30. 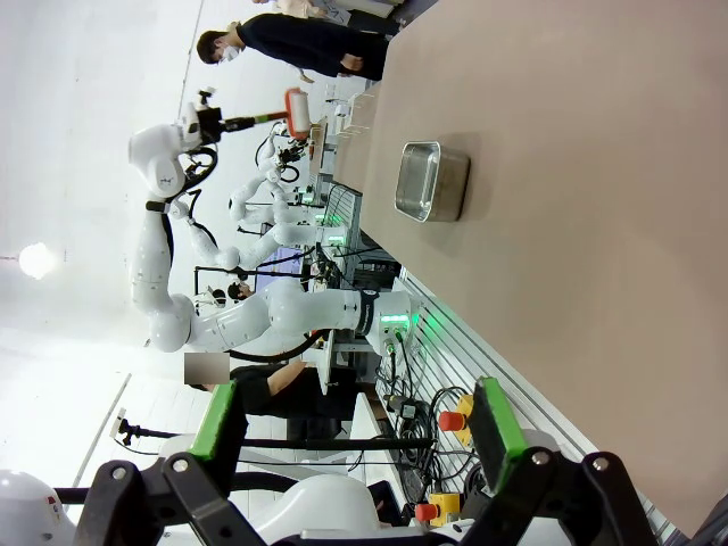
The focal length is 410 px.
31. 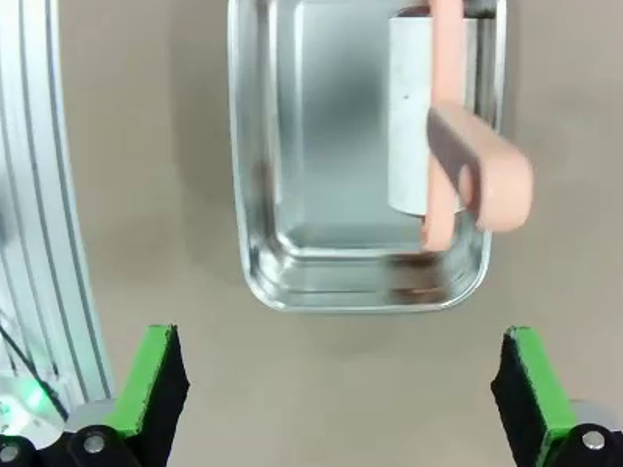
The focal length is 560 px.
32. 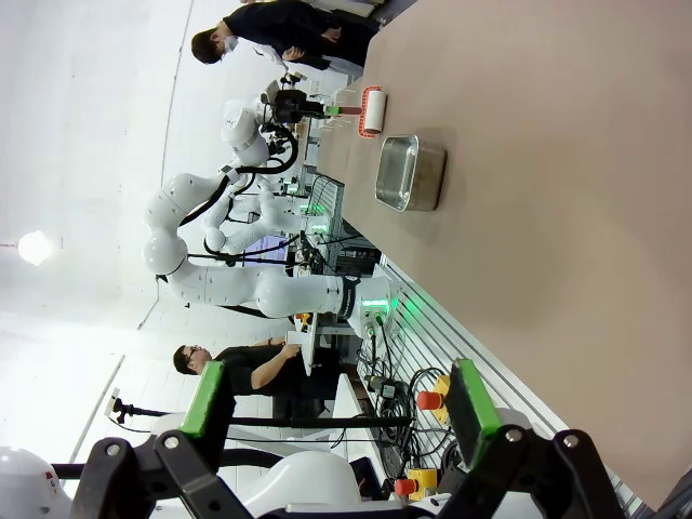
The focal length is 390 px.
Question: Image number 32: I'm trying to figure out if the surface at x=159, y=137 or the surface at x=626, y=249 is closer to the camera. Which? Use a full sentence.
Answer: Of the two, the surface at x=159, y=137 and the surface at x=626, y=249, the one nearest the camera is the surface at x=626, y=249.

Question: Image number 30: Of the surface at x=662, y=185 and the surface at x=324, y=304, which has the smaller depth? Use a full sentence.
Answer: In the comparison between the surface at x=662, y=185 and the surface at x=324, y=304, the closer to the camera is the surface at x=662, y=185.

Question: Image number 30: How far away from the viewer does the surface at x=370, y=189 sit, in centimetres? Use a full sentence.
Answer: Seen from the camera, the surface at x=370, y=189 lies at a depth of 116.9 cm.

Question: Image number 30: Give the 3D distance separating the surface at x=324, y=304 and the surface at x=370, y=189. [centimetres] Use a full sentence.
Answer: The distance from the surface at x=324, y=304 to the surface at x=370, y=189 is 35.9 cm.

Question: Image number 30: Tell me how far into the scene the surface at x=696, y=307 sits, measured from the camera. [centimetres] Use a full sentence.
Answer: The surface at x=696, y=307 lies at roughly 23.3 cm from the camera.

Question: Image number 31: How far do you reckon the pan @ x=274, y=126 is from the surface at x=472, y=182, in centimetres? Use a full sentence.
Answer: The direct distance between the pan @ x=274, y=126 and the surface at x=472, y=182 works out to 17.3 cm.

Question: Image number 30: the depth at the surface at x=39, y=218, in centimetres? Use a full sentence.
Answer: Along the camera's viewing axis, the surface at x=39, y=218 is 365.7 cm out.

